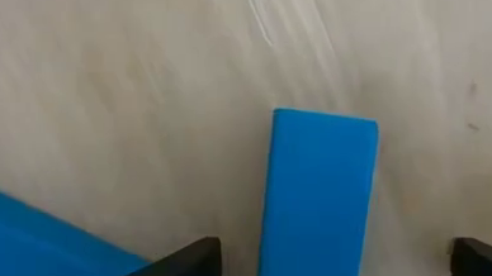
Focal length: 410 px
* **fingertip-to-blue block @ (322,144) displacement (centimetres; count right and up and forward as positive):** -0.6, 3.1, -0.6
